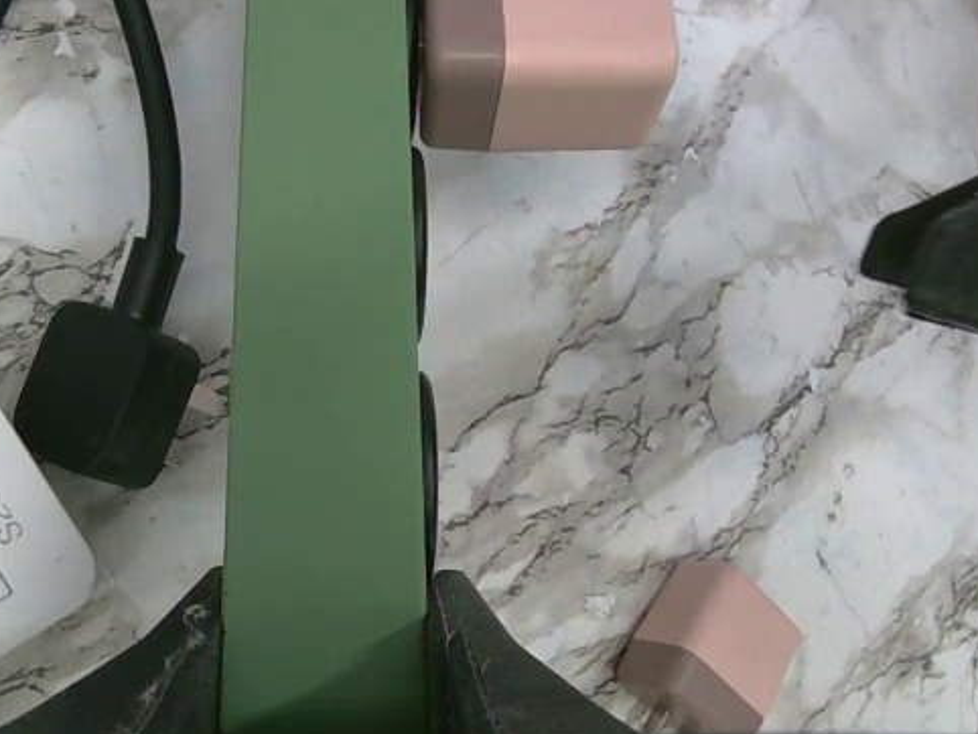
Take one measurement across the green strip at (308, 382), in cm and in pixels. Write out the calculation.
Physical size ~ 2.7 cm
Opposite edges: (232, 382), (416, 382)
Size in pixels = 416 - 232 = 184 px
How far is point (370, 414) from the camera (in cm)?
12.8
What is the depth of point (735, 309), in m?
0.298
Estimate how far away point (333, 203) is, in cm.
13.7
